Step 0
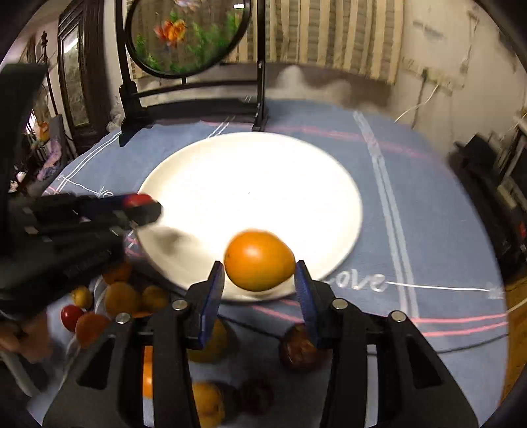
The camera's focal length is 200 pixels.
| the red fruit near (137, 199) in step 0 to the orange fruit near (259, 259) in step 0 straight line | 5 inches |
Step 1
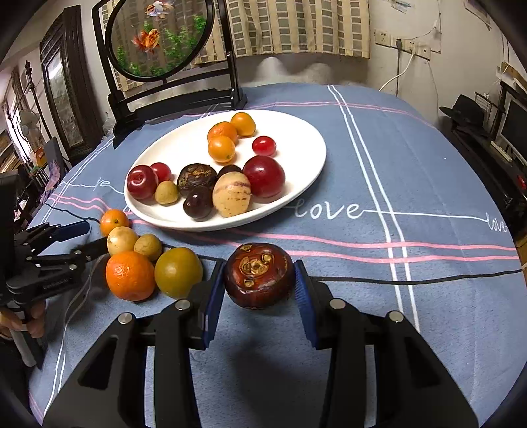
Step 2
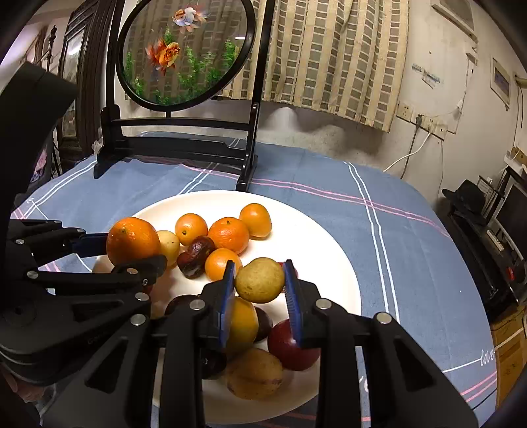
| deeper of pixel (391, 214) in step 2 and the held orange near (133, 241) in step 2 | pixel (391, 214) in step 2 |
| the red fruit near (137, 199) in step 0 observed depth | 6 inches |
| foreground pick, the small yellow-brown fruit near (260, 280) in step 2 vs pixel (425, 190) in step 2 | the small yellow-brown fruit near (260, 280) in step 2 |
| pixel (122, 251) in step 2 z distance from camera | 5 inches |
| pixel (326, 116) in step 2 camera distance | 33 inches |
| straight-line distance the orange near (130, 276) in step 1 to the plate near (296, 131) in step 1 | 10 inches |
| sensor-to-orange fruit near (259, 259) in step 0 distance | 4 inches |
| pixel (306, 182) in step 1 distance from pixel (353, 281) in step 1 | 4 inches |
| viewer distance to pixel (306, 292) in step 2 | 4 inches |
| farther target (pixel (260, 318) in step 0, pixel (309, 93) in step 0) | pixel (309, 93) in step 0 |
